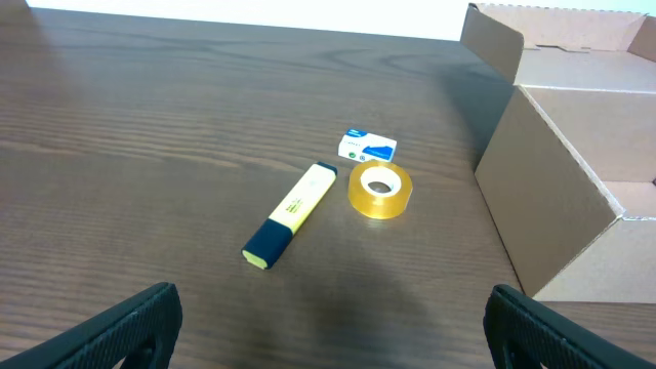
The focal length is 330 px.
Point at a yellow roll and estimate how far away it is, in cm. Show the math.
Pixel: (381, 205)
Edges: (348, 185), (409, 195)
Size in pixels = √((409 - 348)² + (195 - 185)²) = 62 px
Real size ≈ 5.3 cm
Depth = focal length · real size / size in pixels = 330 · 5.3 / 62 = 28.2 cm
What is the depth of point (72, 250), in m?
0.25
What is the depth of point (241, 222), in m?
0.28
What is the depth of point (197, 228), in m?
0.27
